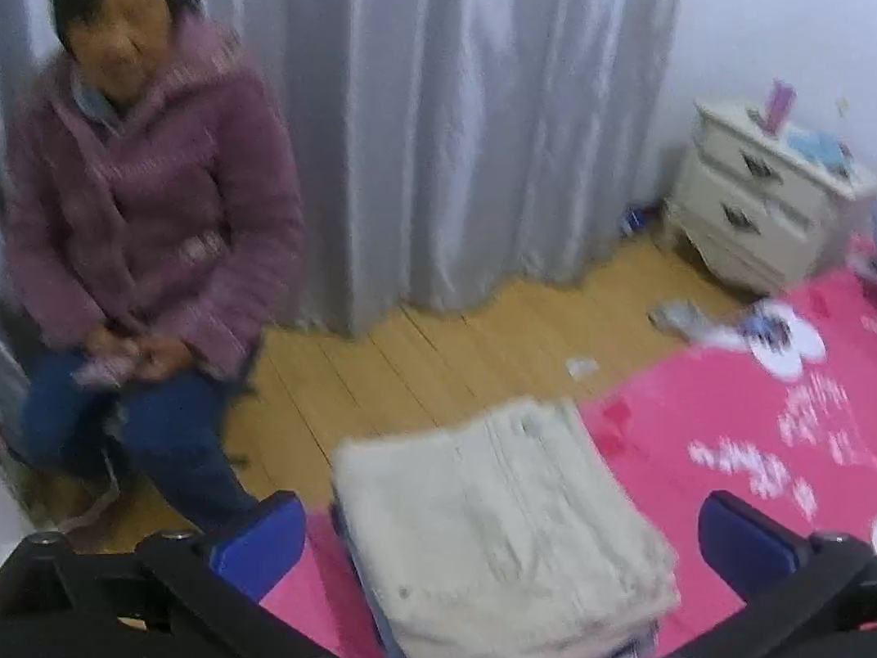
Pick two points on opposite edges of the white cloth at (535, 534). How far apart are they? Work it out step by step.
True size ≈ 23.3 cm
Edge pixels: (363, 578), (635, 510)
Size in pixels = √((635 − 363)² + (578 − 510)²) = 280 px
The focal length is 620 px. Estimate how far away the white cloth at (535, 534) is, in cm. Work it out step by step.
Depth = focal length × true size ÷ size in pixels = 620 × 23.3 ÷ 280 = 51.6 cm
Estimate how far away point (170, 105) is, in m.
0.652
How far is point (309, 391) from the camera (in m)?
1.283
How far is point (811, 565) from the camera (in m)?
0.083
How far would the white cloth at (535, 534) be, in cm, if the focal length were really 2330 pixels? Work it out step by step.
Depth = focal length × true size ÷ size in pixels = 2330 × 23.3 ÷ 280 = 193.9 cm
